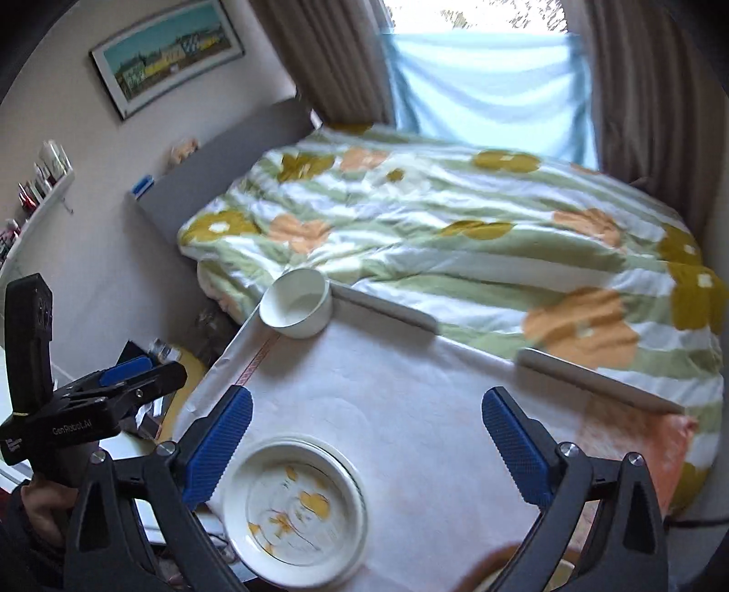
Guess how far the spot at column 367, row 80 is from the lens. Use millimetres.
1067mm.
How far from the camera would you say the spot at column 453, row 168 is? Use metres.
0.891m.
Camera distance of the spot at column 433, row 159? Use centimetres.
93.9cm.
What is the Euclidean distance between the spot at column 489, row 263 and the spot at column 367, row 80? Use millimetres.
1205mm.
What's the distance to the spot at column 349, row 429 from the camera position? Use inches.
12.4in.
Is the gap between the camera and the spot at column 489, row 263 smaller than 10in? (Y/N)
N.
